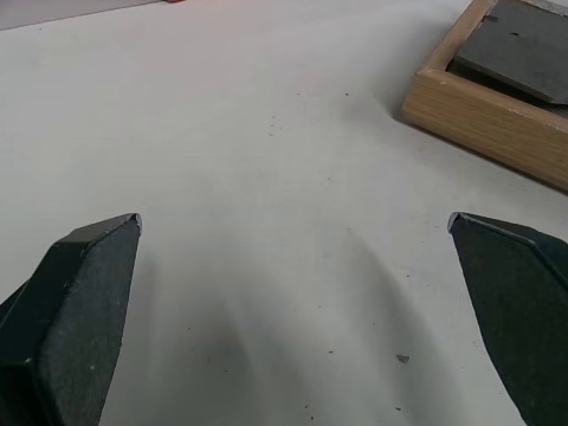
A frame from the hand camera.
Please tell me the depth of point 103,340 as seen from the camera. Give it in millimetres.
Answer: about 79 millimetres
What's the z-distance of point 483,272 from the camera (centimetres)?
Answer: about 9.4 centimetres
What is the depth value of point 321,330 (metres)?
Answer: about 0.132 metres
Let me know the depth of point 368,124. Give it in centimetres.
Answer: about 19.7 centimetres
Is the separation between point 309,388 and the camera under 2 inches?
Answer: nope
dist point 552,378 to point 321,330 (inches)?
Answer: about 2.6 inches
